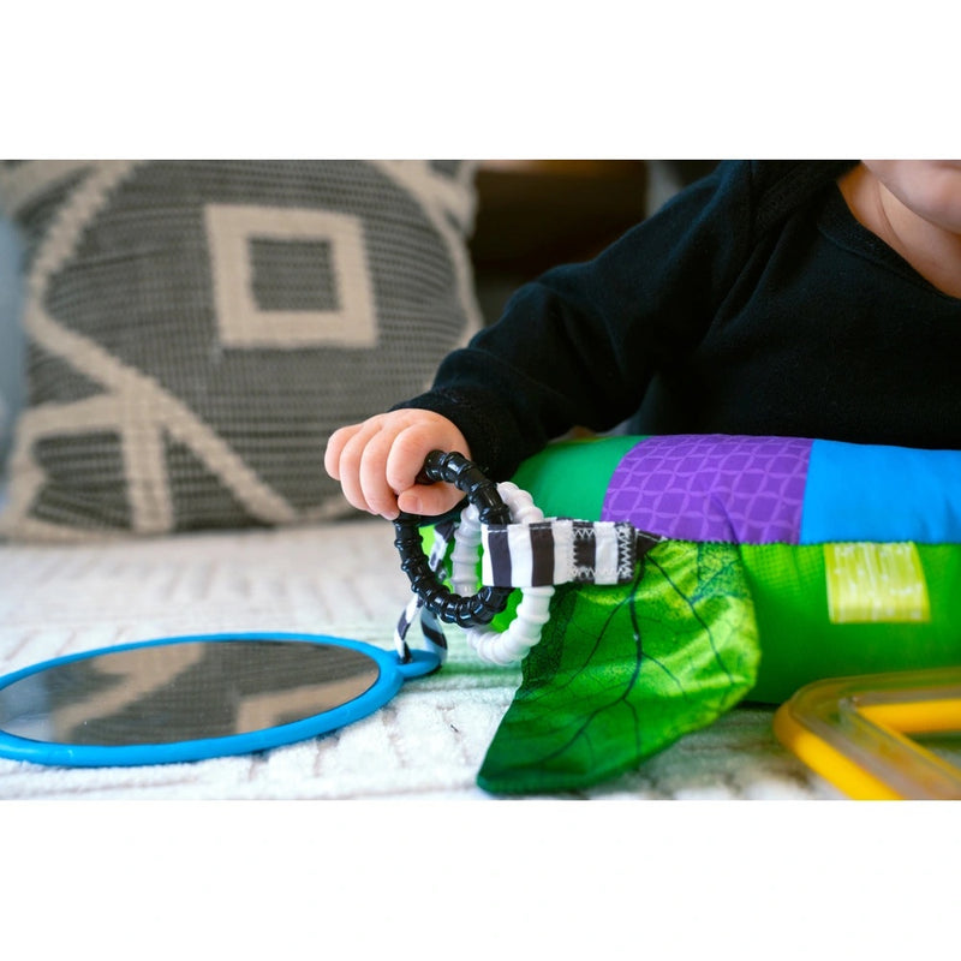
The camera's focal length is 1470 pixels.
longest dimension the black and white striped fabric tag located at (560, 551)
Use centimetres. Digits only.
6.9
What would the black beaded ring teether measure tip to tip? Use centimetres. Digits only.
7.0
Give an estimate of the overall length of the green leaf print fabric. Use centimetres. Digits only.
12.6
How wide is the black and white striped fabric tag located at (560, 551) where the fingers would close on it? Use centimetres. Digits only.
2.5
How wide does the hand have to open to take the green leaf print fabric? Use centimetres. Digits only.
7.2
